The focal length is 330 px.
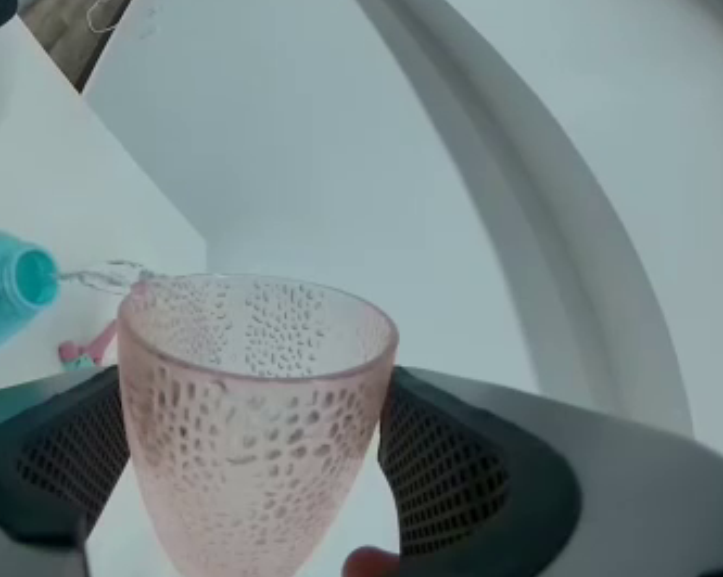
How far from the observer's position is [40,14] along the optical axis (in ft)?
2.09

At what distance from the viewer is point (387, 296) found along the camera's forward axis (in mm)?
661

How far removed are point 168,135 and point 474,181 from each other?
88.8cm

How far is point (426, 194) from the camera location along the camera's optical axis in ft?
2.42

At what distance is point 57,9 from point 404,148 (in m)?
1.78

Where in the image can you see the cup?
[248, 419]

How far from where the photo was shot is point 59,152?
8.49 inches

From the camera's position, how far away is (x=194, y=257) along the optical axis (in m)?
0.55

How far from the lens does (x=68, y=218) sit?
0.768 ft

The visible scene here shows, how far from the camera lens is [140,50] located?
3.329 ft

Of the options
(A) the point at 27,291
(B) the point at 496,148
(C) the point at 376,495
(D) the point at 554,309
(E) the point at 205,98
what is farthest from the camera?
(E) the point at 205,98

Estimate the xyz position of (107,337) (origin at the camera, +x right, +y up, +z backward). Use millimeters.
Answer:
(-249, -63, -271)

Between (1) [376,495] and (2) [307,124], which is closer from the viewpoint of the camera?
(1) [376,495]

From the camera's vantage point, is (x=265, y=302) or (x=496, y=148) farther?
(x=496, y=148)

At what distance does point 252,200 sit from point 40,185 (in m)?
0.55

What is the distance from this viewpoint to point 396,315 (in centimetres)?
64.9

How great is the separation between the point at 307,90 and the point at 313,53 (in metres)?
0.21

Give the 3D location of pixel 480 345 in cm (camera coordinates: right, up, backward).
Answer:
(21.9, -10.8, -63.3)
